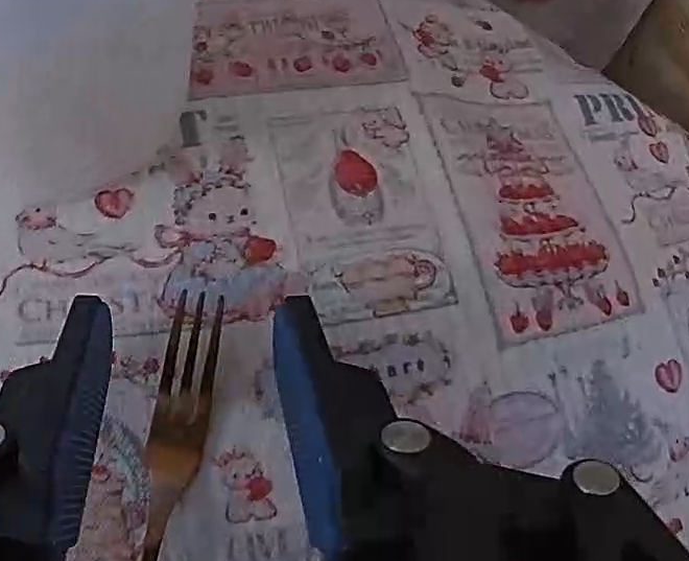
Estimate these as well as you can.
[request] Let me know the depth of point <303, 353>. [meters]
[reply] 0.105 m.
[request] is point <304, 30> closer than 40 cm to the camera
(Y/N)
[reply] Y.
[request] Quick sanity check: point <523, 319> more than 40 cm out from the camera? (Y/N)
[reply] N.
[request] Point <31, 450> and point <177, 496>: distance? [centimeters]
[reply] 5.3 cm.
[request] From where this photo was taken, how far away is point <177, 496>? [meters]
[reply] 0.124 m.
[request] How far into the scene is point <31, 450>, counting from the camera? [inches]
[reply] 3.0 in.
